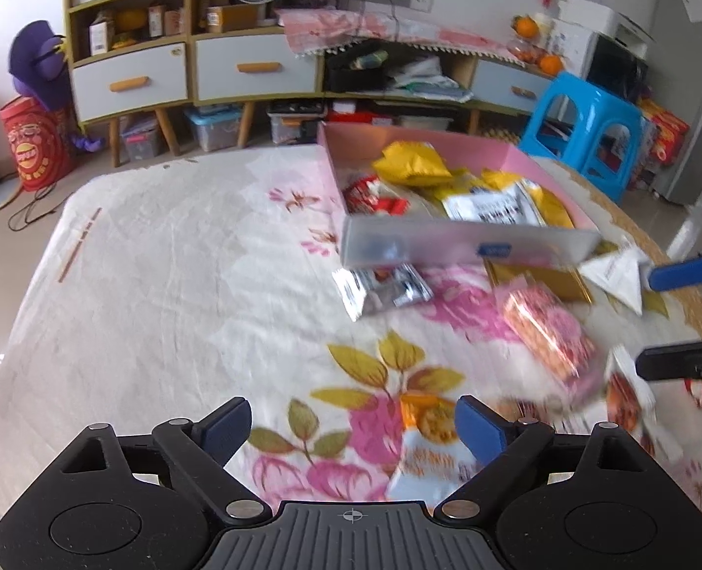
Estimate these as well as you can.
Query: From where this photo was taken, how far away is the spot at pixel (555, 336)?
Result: Approx. 214mm.
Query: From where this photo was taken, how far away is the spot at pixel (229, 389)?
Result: Approx. 199mm.
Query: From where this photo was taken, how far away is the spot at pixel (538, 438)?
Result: Approx. 78mm.
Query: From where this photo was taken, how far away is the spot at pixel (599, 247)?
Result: Approx. 356mm.
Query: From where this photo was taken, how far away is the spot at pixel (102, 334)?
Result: Approx. 213mm.
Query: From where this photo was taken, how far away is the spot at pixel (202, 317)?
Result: Approx. 234mm.
